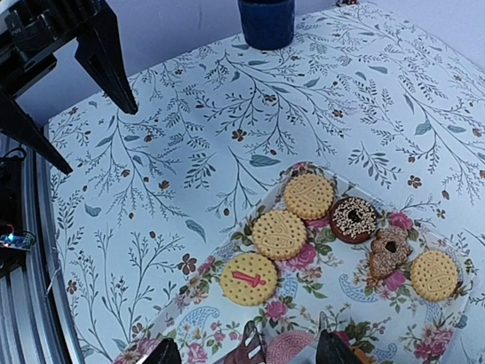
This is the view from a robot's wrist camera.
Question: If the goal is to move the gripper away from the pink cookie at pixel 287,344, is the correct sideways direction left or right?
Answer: Left

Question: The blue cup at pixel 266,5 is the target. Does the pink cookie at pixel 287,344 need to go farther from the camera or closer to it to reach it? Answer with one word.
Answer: Farther

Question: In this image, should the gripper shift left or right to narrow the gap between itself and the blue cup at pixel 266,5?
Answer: Right

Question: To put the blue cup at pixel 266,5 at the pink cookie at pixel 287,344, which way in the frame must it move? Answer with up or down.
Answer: Down

